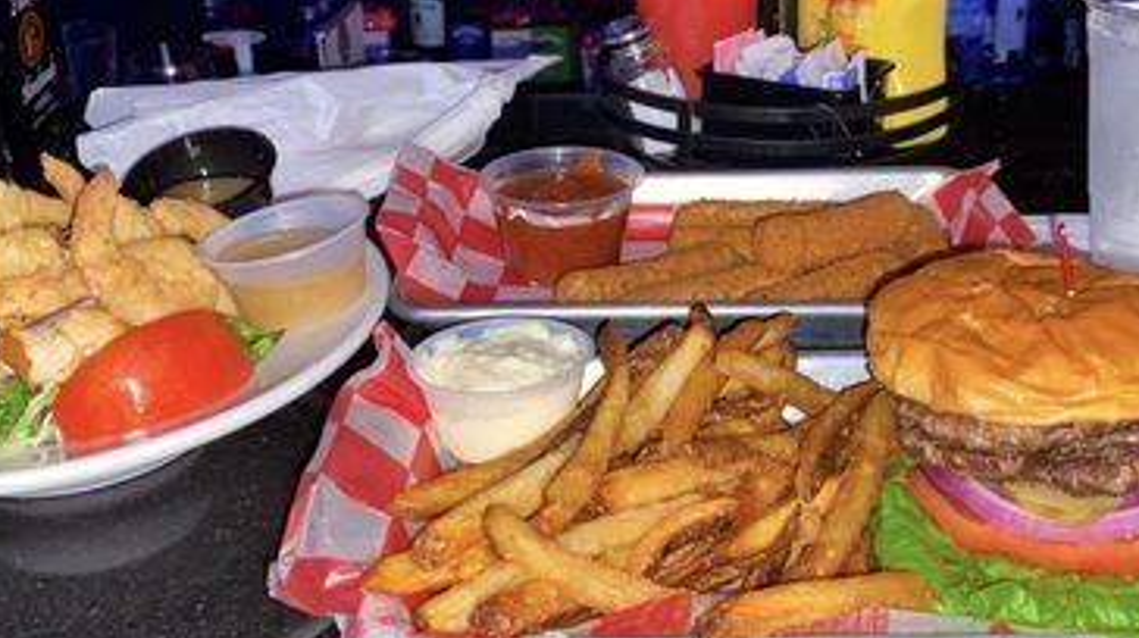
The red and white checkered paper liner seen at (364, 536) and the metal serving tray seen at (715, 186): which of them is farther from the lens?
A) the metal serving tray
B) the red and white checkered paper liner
A

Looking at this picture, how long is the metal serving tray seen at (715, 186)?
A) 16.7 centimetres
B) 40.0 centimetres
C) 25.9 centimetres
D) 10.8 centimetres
C

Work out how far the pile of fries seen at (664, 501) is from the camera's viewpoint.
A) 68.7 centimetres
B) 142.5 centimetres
A

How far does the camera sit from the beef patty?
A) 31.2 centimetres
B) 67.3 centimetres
B

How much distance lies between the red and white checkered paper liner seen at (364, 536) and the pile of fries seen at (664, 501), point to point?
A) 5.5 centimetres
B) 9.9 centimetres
B

